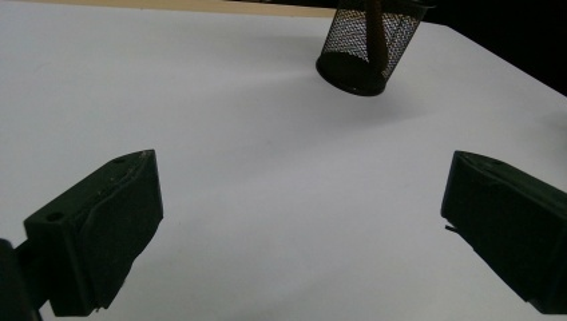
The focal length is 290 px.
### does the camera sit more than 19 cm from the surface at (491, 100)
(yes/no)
yes

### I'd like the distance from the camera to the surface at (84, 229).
5.8 cm

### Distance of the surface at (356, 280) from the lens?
16.1 cm

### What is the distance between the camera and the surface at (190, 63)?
26.7 cm

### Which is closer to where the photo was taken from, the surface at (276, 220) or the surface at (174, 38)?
the surface at (276, 220)

